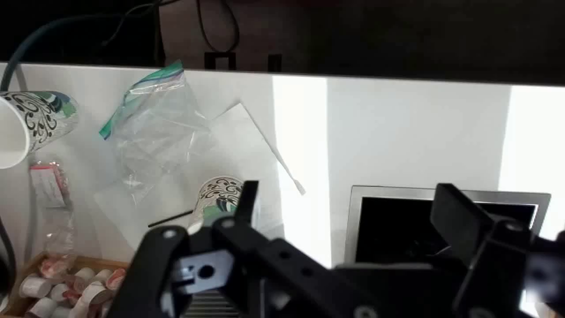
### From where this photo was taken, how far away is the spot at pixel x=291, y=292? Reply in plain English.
The spot at pixel x=291, y=292 is at a depth of 3.1 inches.

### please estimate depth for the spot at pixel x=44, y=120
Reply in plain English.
Along the camera's viewing axis, the spot at pixel x=44, y=120 is 15.1 inches out.

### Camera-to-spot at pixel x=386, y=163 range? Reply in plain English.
The camera's distance to the spot at pixel x=386, y=163 comes out to 18.1 inches.

